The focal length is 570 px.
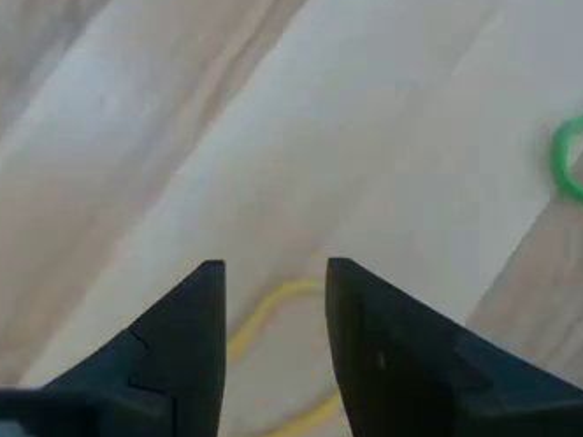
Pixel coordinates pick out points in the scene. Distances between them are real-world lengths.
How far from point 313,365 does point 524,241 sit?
6.8cm

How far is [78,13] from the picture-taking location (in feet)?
0.489

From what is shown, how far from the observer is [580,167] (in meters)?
0.168

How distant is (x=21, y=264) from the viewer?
0.484 feet

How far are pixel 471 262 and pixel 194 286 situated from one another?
98 millimetres

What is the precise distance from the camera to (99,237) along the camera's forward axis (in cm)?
15.0

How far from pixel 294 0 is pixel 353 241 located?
0.226 feet

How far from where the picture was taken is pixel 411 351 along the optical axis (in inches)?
2.85

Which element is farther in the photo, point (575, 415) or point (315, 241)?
point (315, 241)

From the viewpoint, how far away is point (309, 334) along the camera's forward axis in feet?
0.519

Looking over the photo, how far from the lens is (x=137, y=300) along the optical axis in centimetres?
15.2

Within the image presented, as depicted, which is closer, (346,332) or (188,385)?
(188,385)

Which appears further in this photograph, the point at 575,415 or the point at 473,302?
the point at 473,302

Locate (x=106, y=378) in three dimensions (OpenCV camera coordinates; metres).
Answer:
(-0.020, 0.018, 0.062)

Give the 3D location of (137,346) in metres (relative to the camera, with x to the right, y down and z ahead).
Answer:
(-0.019, 0.016, 0.070)

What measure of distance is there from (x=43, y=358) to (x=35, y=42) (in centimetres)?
8.6

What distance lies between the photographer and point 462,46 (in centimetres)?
16.3

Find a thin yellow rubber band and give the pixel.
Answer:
(271, 323)
